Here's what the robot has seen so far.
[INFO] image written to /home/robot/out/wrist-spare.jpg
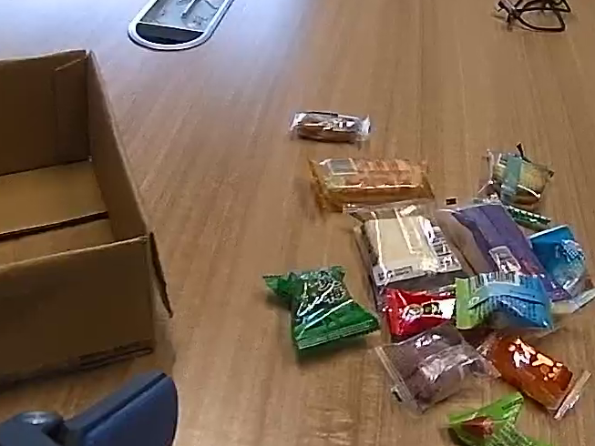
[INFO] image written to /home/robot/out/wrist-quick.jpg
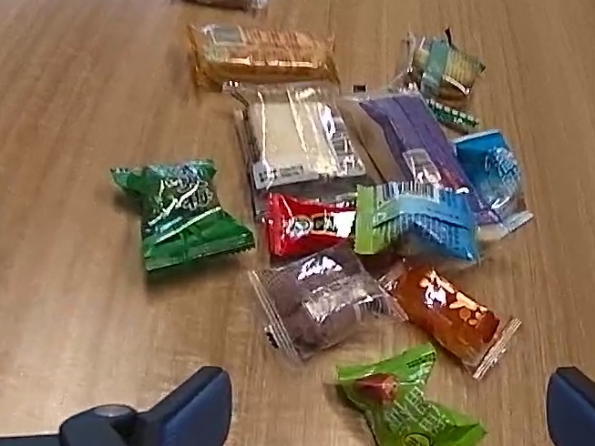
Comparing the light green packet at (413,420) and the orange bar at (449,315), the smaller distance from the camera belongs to the light green packet.
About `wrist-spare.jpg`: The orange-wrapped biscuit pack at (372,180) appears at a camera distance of 52.4 cm.
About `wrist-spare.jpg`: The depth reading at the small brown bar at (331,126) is 58.2 cm.
